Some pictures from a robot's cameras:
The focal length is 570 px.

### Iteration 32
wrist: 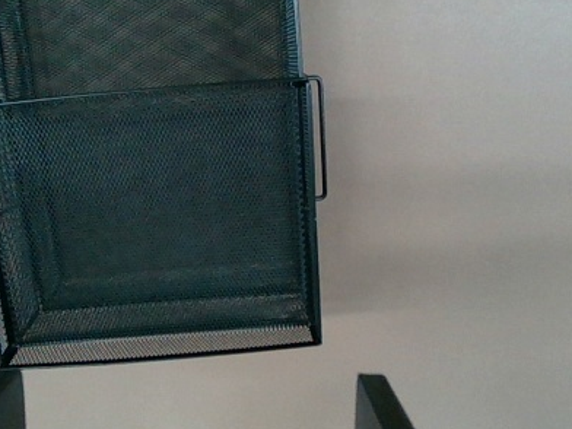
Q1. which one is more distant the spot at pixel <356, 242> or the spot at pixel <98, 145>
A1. the spot at pixel <356, 242>

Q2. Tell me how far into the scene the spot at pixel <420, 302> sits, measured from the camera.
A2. 60.3 cm

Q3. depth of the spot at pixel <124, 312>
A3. 49.2 cm

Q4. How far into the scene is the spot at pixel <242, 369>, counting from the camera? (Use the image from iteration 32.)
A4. 60.5 cm

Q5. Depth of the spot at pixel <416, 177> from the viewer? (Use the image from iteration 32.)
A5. 56.6 cm


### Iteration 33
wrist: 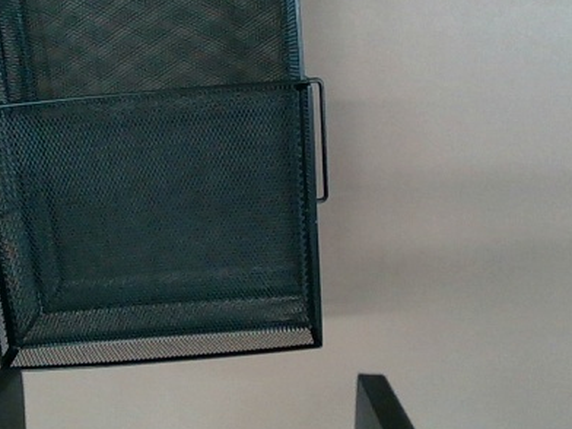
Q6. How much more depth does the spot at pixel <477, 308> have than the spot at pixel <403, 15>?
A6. 8.9 cm


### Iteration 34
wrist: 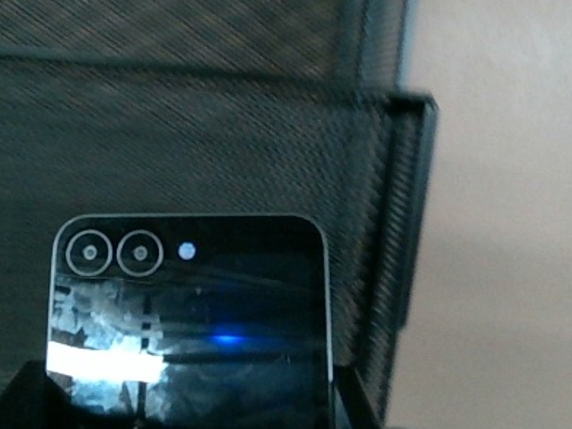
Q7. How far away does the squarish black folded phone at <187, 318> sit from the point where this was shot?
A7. 15.8 cm


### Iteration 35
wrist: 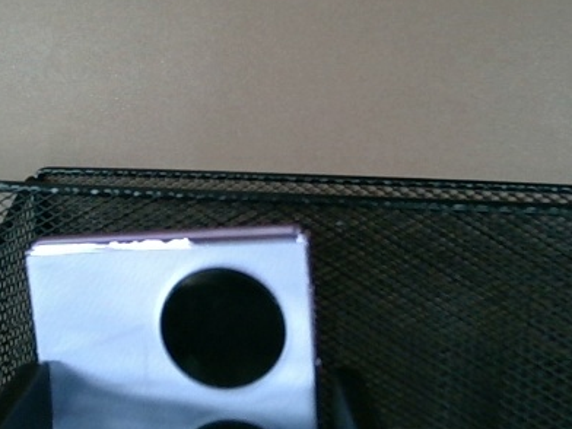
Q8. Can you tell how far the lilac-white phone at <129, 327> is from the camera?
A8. 14.4 cm

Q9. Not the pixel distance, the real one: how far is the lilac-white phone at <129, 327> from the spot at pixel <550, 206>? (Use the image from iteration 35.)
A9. 15.3 cm

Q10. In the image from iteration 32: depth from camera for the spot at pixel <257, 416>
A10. 62.2 cm

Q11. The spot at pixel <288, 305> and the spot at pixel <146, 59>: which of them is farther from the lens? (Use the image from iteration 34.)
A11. the spot at pixel <146, 59>

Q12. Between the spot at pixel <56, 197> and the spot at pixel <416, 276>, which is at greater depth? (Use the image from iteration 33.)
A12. the spot at pixel <416, 276>

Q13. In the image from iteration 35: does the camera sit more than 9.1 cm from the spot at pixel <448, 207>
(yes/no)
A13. yes

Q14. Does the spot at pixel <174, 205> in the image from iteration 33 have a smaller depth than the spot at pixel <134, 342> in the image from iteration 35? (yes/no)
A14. no

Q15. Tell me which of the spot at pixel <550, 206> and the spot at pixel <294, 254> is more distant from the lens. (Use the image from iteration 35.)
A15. the spot at pixel <550, 206>

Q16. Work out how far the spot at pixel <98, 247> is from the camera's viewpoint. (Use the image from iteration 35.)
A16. 14.0 cm

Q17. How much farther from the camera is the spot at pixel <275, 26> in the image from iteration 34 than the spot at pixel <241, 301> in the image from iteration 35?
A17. 17.7 cm

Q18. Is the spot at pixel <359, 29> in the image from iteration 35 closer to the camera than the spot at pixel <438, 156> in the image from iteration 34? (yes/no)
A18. yes

